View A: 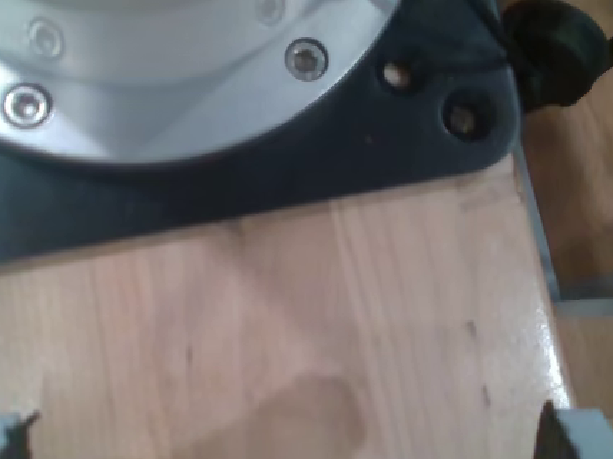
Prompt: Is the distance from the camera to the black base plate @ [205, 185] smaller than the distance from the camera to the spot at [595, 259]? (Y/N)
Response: Y

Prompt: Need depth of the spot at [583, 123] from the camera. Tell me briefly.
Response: About 105.3 centimetres from the camera.

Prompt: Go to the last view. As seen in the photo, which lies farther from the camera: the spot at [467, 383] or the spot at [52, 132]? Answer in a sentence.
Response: The more distant is the spot at [467, 383].

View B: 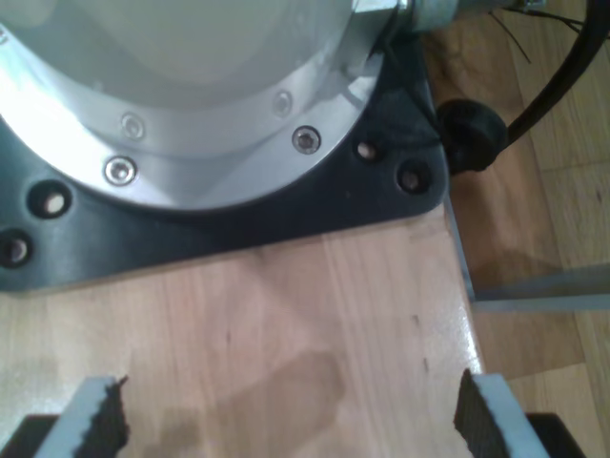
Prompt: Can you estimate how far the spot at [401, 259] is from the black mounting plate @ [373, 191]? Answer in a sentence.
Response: It comes to 2.4 centimetres.

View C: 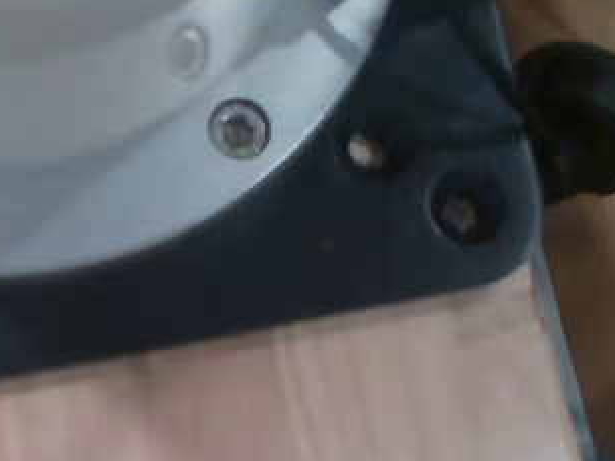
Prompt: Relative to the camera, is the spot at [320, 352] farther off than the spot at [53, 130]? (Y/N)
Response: Y

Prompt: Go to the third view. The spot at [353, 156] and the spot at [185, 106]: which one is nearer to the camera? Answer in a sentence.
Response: That would be the spot at [185, 106].

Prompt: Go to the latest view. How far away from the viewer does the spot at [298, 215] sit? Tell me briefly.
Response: 17.3 centimetres, roughly.

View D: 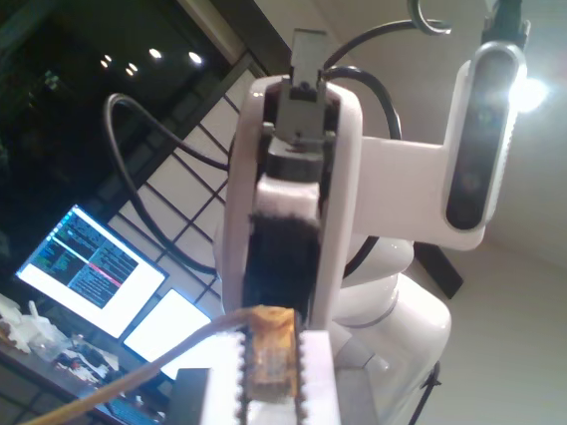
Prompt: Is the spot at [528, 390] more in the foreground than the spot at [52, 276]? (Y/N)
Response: N

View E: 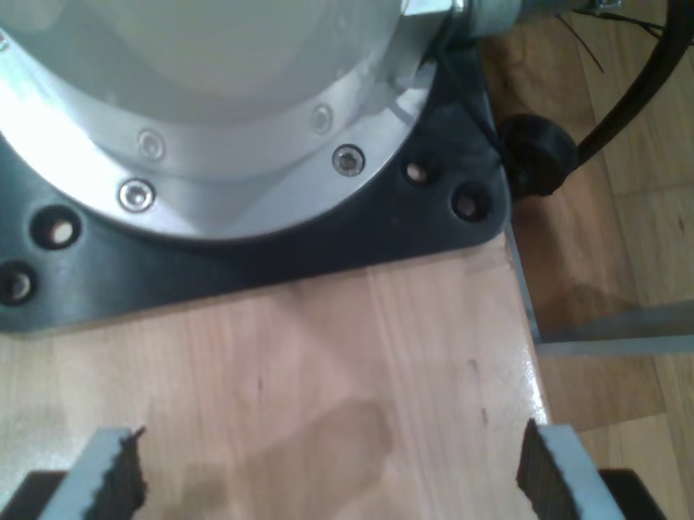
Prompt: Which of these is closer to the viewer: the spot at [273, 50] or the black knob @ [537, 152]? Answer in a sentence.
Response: Pretty sure it's the spot at [273, 50].

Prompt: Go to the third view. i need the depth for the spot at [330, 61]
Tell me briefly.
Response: Estimated at 17.3 centimetres.

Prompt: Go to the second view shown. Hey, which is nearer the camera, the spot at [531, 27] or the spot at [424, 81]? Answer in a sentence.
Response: The closer one is the spot at [424, 81].

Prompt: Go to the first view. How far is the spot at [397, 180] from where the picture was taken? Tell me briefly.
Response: Depth: 18.7 centimetres.

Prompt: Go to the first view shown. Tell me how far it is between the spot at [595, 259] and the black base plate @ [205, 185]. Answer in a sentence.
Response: I get 94.9 centimetres.

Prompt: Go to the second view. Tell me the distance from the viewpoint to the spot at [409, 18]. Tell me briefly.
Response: Approximately 14.3 centimetres.

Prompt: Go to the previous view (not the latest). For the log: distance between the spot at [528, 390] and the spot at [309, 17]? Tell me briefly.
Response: Straight line: 235.9 centimetres.

